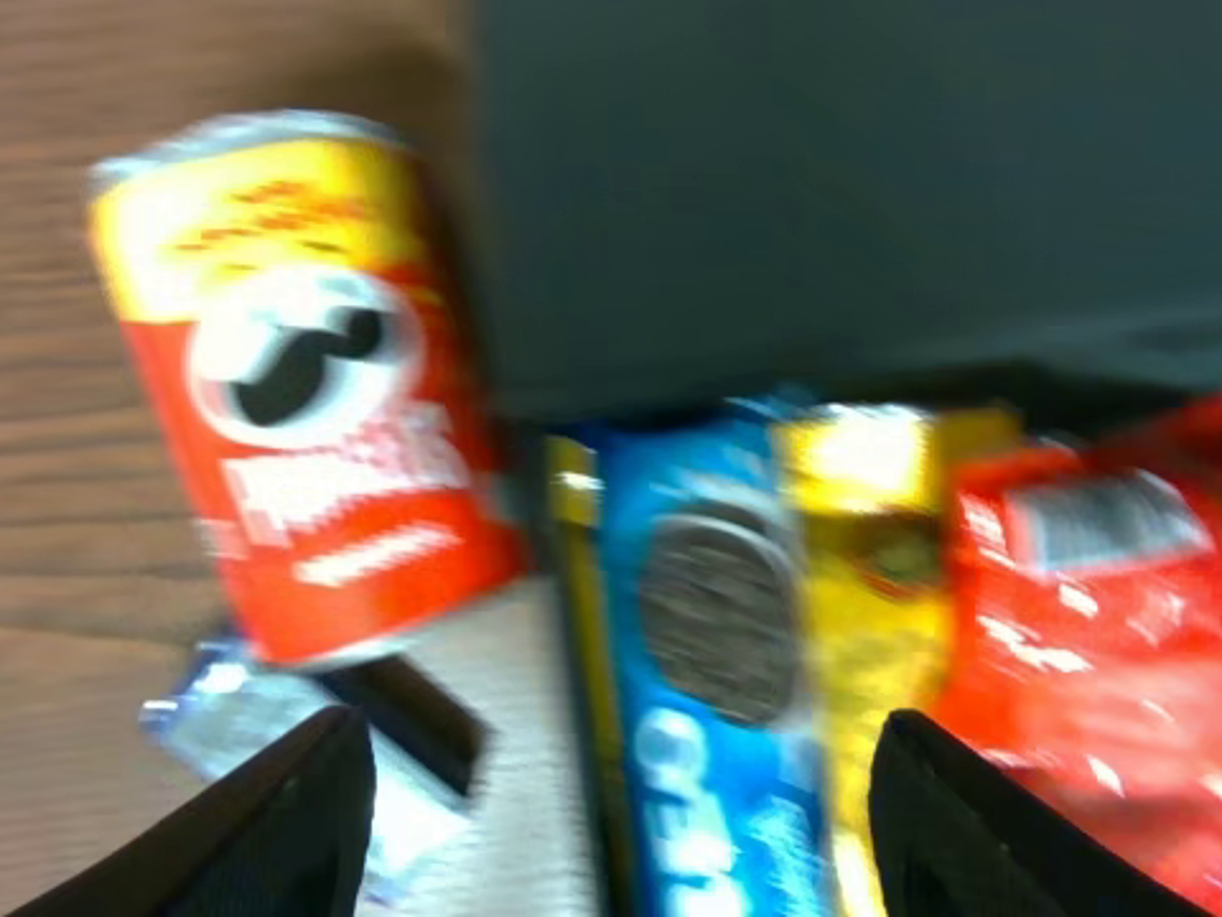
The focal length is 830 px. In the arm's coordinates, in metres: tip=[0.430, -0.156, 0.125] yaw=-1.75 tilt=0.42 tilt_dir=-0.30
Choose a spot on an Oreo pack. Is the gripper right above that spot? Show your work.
Oreo pack: pixel (673, 520)
Going straight down, the gripper lands at: (589, 604)
Error right in the image ≈ 0.017 m
Error up in the image ≈ 0.018 m
Image right, in the arm's axes = (cos(yaw), sin(yaw)) = (cos(-1.75), sin(-1.75)) = (-0.178, -0.984)
Image up, in the arm's axes = (-sin(yaw), cos(yaw)) = (0.984, -0.178)
Move = error right × image right + error up × image up = 0.017 × (-0.178, -0.984) + 0.018 × (0.984, -0.178) = (0.015, -0.020) m
Goal = tip + move = (0.430, -0.156) + (0.015, -0.020) = (0.445, -0.176) m
Length of the move = √(0.015² + (-0.020)²) = 0.025 m
Lined up (within 0.02 m)? 0.025 ≥ 0.02, so no
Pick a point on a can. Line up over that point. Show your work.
Can: pixel (283, 304)
Going straight down, the gripper lands at: (589, 604)
Error right in the image ≈ -0.057 m
Error up in the image ≈ 0.059 m
Image right, in the arm's axes = (cos(yaw), sin(yaw)) = (cos(-1.75), sin(-1.75)) = (-0.178, -0.984)
Image up, in the arm's axes = (-sin(yaw), cos(yaw)) = (0.984, -0.178)
Move = error right × image right + error up × image up = -0.057 × (-0.178, -0.984) + 0.059 × (0.984, -0.178) = (0.068, 0.046) m
Goal = tip + move = (0.430, -0.156) + (0.068, 0.046) = (0.498, -0.110) m
Length of the move = √(0.068² + 0.046²) = 0.082 m
Lined up before moving (within 0.02 m)? 0.082 ≥ 0.02, so no
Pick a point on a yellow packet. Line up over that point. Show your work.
Yellow packet: pixel (871, 454)
Going straight down, the gripper lands at: (589, 604)
Error right in the image ≈ 0.072 m
Error up in the image ≈ 0.030 m
Image right, in the arm's axes = (cos(yaw), sin(yaw)) = (cos(-1.75), sin(-1.75)) = (-0.178, -0.984)
Image up, in the arm's axes = (-sin(yaw), cos(yaw)) = (0.984, -0.178)
Move = error right × image right + error up × image up = 0.072 × (-0.178, -0.984) + 0.030 × (0.984, -0.178) = (0.017, -0.076) m
Goal = tip + move = (0.430, -0.156) + (0.017, -0.076) = (0.447, -0.232) m
Length of the move = √(0.017² + (-0.076)²) = 0.078 m
Lined up before moving (within 0.02 m)? 0.078 ≥ 0.02, so no
